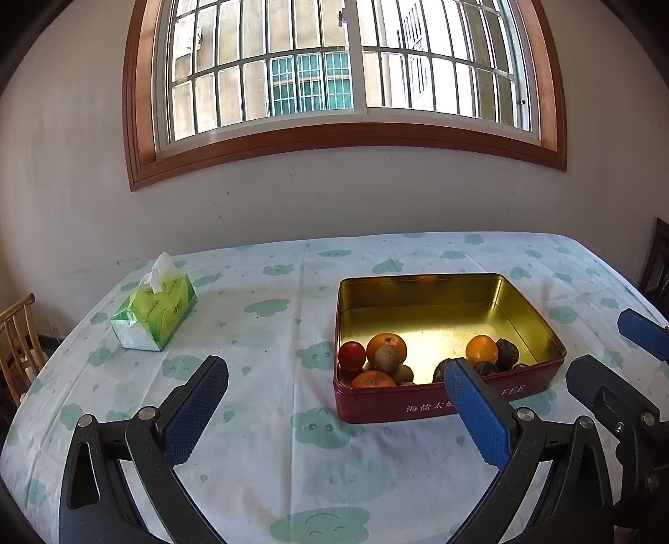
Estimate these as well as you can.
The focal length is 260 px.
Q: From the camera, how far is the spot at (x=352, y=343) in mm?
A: 258mm
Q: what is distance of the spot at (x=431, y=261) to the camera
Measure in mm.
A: 482mm
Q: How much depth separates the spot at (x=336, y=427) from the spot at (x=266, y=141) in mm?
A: 396mm
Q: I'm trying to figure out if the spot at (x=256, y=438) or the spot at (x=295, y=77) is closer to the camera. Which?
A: the spot at (x=256, y=438)
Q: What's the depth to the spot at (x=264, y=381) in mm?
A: 253mm
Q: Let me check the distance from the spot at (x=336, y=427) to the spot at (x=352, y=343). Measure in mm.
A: 88mm
